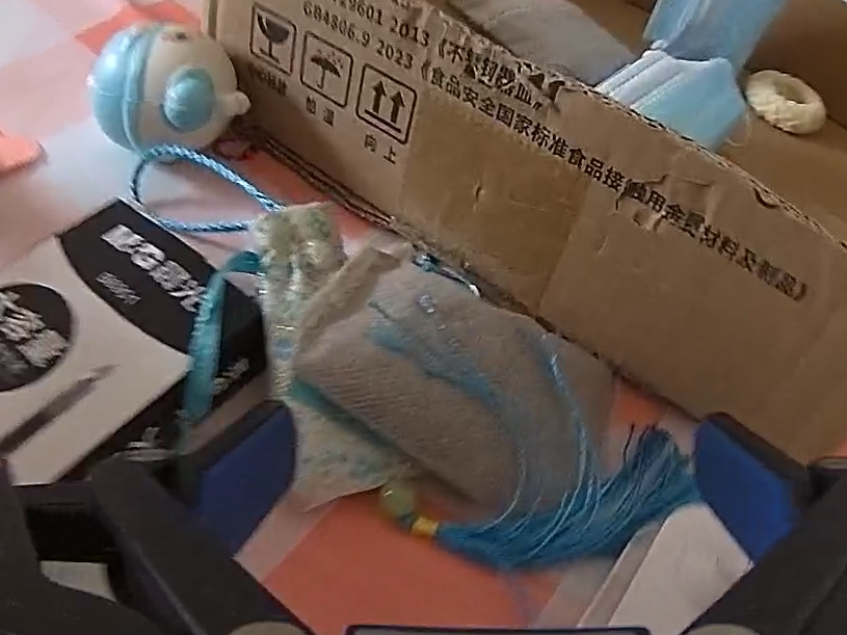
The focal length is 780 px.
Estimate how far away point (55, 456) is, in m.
0.142
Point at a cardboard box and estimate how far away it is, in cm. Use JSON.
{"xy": [769, 283], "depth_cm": 18.5}
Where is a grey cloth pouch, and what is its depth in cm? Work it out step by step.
Location: (469, 387)
Endpoints: (314, 299), (580, 457)
Size in pixels = √((580 − 314)² + (457 − 299)²) = 309 px
Physical size ≈ 7.8 cm
Distance = focal length × physical size ÷ size in pixels = 780 × 7.8 ÷ 309 = 19.7 cm
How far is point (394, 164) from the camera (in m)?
0.236
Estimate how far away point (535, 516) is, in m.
0.181
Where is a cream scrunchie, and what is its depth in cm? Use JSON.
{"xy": [781, 100], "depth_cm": 35.3}
